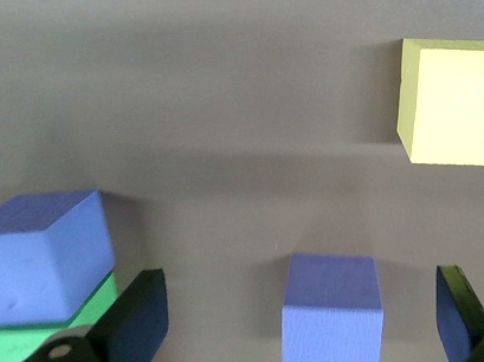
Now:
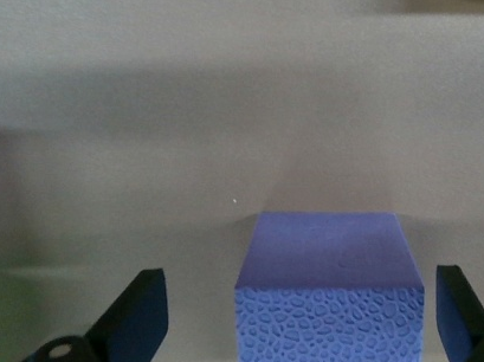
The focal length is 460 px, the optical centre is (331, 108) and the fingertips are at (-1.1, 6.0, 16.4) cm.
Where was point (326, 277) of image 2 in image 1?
[331, 307]
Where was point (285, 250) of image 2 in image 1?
[308, 285]
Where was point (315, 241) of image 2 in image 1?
[325, 276]
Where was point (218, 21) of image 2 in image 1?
[269, 139]
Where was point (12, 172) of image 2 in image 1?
[142, 223]
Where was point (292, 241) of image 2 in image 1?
[312, 275]
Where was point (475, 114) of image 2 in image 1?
[423, 199]
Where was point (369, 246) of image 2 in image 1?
[356, 282]
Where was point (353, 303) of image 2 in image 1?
[345, 324]
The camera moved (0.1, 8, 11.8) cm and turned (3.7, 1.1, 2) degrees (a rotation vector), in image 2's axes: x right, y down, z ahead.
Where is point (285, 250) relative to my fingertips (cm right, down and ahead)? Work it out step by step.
Match in image 1: (308, 285)
Lens distortion: small
Without the rotation = (308, 285) rotated by (-3.7, -1.1, -2) degrees = (305, 321)
Disparity in y = 321 − 250 = 71 px
Pixels from centre = 321 − 108 = 213 px
Depth = (focal length × move down − pixels from centre × move ahead) ÷ disparity = (460 × 8 − 213 × 11.8) ÷ 71 = (3680 − 2513.4) ÷ 71 = 1166.6 ÷ 71 = 16.4 cm
Right of the camera = (x − centre x) × depth ÷ focal length = (285 − 331) × 16.4 ÷ 460 = -1.6 cm
Down from the camera = (y − centre y) × depth ÷ focal length = (250 − 108) × 16.4 ÷ 460 = 5.1 cm
From the fingertips = (right, down, depth) − fingertips = (-1.6, 5.1, 16.4) − (-1.1, 6.0, 16.4) = (-0.5, -0.9, 0.0) cm
Between the fingers? yes
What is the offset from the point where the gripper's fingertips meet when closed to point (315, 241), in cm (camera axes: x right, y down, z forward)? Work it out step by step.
Match in image 1: (325, 276)
Lens distortion: small
Without the rotation = (325, 276) rotated by (-3.7, -1.1, -2) degrees = (322, 311)
Disparity in y = 311 − 241 = 70 px
Pixels from centre = 311 − 108 = 203 px
Depth = (focal length × move down − pixels from centre × move ahead) ÷ disparity = (460 × 8 − 203 × 11.8) ÷ 70 = (3680 − 2395.4) ÷ 70 = 1284.6 ÷ 70 = 18.4 cm
Right of the camera = (x − centre x) × depth ÷ focal length = (315 − 331) × 18.4 ÷ 460 = -0.6 cm
Down from the camera = (y − centre y) × depth ÷ focal length = (241 − 108) × 18.4 ÷ 460 = 5.3 cm
From the fingertips = (right, down, depth) − fingertips = (-0.6, 5.3, 18.4) − (-1.1, 6.0, 16.4) = (0.5, -0.7, 2.0) cm
Between the fingers? no
